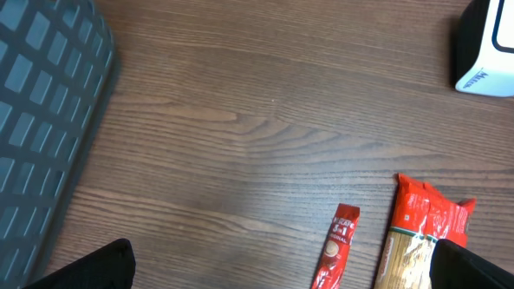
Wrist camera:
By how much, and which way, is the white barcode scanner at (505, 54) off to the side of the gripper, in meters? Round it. right: 0.26
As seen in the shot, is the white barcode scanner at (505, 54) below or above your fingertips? above
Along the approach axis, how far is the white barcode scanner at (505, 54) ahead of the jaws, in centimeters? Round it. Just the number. 27
